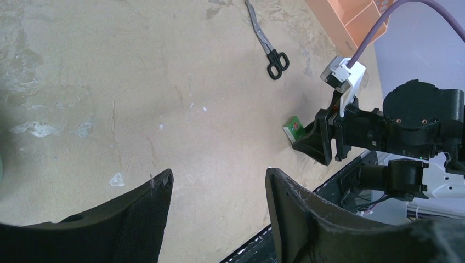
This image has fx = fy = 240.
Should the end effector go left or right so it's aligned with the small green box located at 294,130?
right
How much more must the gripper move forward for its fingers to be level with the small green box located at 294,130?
about 229 mm
